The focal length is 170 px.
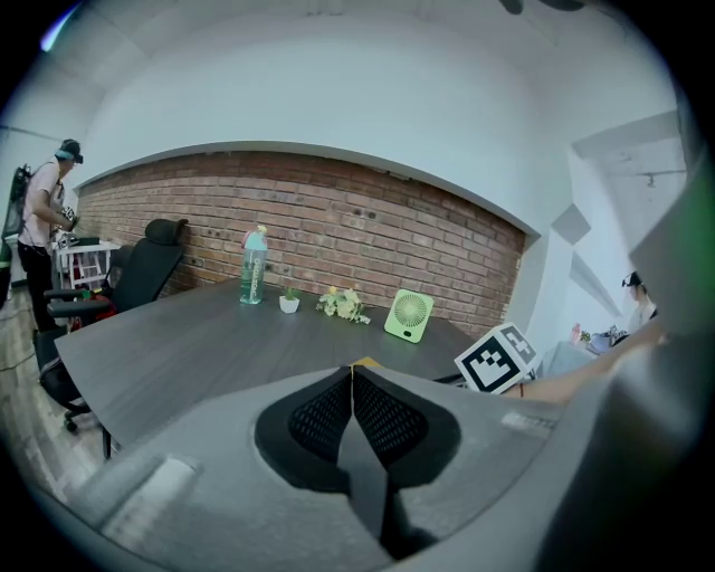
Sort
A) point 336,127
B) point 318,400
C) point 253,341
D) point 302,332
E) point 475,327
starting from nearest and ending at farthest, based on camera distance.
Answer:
point 318,400 < point 253,341 < point 302,332 < point 336,127 < point 475,327

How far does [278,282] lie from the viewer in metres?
0.833

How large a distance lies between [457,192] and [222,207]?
1.254m

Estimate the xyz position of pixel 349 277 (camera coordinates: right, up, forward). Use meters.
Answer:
(-0.037, 0.034, 0.853)

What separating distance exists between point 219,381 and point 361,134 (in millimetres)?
946

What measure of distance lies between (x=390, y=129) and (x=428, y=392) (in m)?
0.931

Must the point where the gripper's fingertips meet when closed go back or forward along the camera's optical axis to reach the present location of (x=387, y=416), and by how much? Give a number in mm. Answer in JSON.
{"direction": "back", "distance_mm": 37}

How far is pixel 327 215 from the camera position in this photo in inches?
31.19

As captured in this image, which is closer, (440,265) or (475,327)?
(440,265)

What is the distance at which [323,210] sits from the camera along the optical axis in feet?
2.580

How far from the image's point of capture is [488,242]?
862mm

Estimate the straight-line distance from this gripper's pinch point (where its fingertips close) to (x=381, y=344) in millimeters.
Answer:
415

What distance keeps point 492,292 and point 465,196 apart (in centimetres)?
63.0

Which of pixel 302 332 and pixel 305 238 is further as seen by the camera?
pixel 305 238

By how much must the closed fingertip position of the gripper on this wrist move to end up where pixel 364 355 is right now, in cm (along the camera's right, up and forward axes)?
(1.4, -13.4, 31.0)

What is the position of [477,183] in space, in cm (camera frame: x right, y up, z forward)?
(60.4, 50.2, 66.0)

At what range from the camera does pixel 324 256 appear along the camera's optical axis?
82.7cm

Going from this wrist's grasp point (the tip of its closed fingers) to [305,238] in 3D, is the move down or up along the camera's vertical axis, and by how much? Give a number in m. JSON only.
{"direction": "up", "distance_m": 0.282}

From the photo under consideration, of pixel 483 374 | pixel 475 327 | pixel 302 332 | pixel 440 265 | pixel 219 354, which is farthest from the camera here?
pixel 475 327

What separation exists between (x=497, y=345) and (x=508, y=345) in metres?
0.013

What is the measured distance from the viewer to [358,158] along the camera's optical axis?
662 mm

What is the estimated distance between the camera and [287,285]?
2.753 feet

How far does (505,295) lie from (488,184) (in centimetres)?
73.4

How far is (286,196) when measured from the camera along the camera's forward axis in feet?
2.494

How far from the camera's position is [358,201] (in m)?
0.789

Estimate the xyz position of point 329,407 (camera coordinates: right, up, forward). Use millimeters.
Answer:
(-15, -67, 80)

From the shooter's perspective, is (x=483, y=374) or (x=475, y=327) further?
(x=475, y=327)
